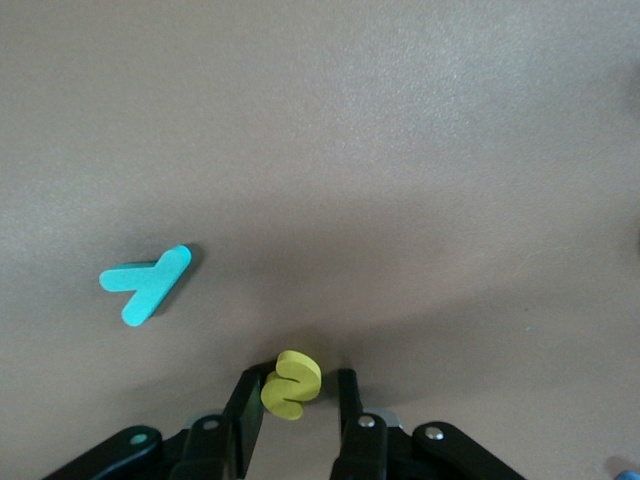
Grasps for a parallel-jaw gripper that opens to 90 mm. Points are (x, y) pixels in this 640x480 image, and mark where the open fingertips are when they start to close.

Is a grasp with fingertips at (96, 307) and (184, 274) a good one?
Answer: No

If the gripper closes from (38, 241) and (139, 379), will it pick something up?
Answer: No

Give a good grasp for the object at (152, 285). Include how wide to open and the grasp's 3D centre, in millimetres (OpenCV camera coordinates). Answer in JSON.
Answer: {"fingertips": [[140, 340], [153, 219]], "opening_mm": 49, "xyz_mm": [-67, 14, 147]}

